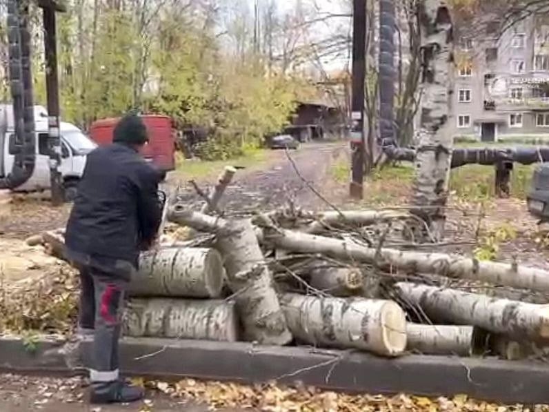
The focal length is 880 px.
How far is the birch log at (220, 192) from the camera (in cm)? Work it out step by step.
Endpoints: (232, 165), (206, 213)
Real size ≈ 39.7 cm
Apparent size = √((232 − 206)² + (213 − 165)²) = 55 px
Depth = focal length × real size ÷ apparent size = 880 × 39.7 ÷ 55 = 635.2 cm
